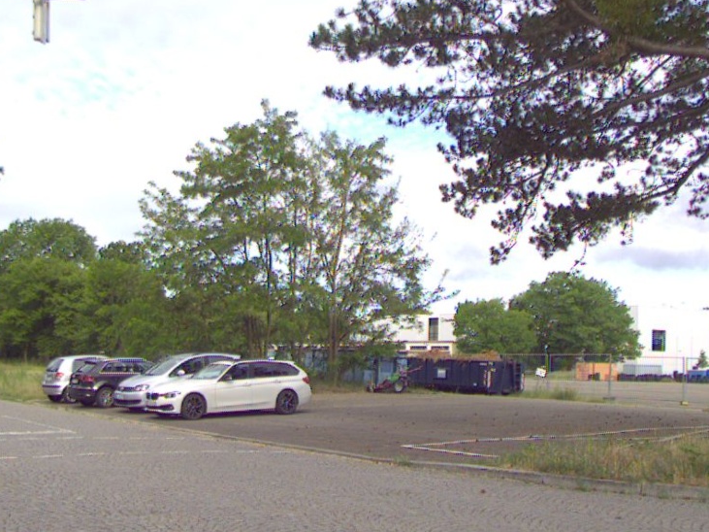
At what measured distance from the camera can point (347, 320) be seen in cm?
3581

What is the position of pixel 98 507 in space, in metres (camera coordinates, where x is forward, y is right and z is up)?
(8.86, -2.47, -2.22)

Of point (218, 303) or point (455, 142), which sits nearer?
point (455, 142)

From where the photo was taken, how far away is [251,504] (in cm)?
938

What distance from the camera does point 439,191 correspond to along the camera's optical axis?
21.7 metres

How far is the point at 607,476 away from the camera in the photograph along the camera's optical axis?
12.6 metres

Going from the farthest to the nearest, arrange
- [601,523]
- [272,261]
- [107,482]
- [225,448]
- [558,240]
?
[272,261] > [558,240] > [225,448] > [107,482] > [601,523]

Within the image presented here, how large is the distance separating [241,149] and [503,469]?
2406 cm

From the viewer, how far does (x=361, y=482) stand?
36.0 ft

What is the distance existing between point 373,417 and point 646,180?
7.46 meters

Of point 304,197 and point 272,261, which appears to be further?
point 272,261

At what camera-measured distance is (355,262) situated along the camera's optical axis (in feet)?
121

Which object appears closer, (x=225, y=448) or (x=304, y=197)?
(x=225, y=448)

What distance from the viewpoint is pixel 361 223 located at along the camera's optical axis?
40688 mm

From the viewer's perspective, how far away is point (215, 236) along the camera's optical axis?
33812mm

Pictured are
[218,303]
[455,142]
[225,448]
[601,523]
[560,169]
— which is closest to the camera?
[601,523]

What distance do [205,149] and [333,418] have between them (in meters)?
18.8

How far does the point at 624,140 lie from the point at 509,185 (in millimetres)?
4376

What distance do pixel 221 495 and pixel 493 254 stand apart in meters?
13.4

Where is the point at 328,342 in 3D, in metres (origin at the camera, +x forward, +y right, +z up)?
(38.41, -1.12, -2.93)

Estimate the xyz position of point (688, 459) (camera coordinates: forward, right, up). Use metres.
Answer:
(12.87, 4.31, -2.44)

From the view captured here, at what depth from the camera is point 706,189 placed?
23.5m

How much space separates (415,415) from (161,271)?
1522 cm
